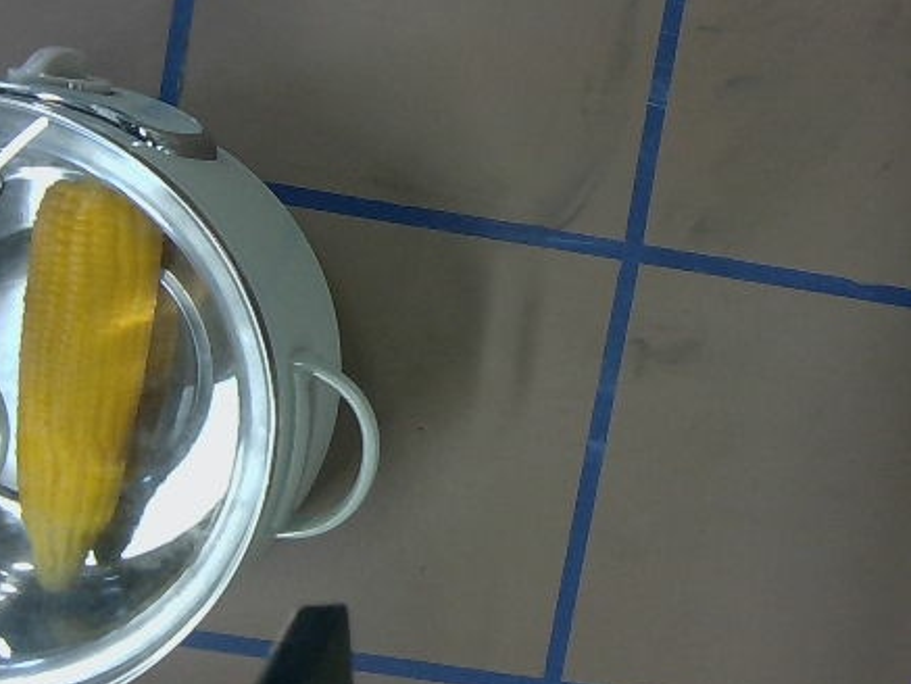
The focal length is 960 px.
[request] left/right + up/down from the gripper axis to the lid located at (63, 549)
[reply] Left: 229mm / down: 88mm.
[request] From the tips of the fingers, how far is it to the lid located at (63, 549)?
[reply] 349mm.
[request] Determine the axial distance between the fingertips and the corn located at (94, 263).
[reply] 241mm.
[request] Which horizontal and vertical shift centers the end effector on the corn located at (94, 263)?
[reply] Left: 206mm / up: 36mm.
